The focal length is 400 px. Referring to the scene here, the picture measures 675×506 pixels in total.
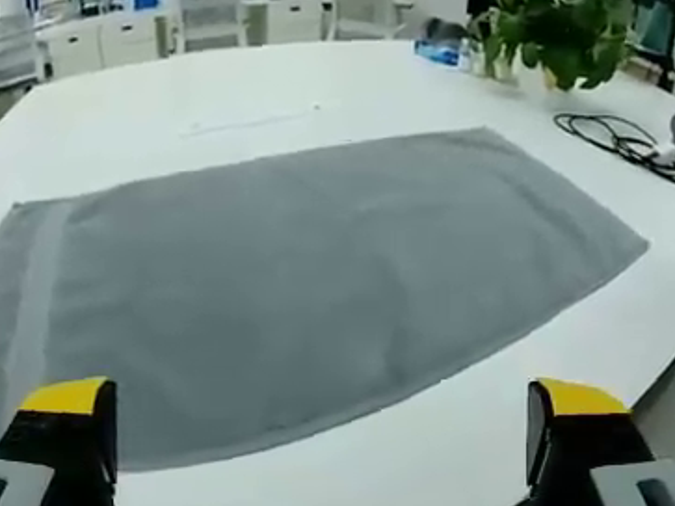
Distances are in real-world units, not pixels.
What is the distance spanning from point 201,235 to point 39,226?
21.5 cm

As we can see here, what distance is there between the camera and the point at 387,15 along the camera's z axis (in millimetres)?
2645

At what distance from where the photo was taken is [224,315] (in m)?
0.299

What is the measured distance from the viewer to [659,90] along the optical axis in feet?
3.880

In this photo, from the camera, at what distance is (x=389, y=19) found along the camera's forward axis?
8.724ft

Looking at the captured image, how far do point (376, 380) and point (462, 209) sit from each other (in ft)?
0.778

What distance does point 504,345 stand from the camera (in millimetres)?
284

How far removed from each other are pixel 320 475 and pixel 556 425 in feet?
0.553

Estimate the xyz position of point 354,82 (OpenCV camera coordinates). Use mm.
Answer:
(34, -351, 765)

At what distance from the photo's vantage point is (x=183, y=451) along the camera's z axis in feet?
0.696

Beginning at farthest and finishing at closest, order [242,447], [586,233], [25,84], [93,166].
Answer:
[25,84]
[93,166]
[586,233]
[242,447]

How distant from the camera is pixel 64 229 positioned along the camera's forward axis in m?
0.363

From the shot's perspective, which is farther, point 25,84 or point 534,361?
point 25,84

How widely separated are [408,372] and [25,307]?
336mm

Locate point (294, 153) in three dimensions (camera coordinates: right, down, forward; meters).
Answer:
(-0.057, -0.131, 0.508)

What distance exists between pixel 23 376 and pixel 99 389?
23.0cm

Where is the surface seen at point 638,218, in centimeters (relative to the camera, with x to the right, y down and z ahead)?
(41.3, -3.4, 42.4)

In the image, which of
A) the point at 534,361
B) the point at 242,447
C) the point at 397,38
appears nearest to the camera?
the point at 242,447

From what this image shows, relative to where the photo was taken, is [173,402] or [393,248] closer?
[173,402]

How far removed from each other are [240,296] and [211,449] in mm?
132

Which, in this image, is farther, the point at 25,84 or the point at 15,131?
the point at 25,84

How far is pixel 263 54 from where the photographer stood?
94.8 cm

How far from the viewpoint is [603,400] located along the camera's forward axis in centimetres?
8.6
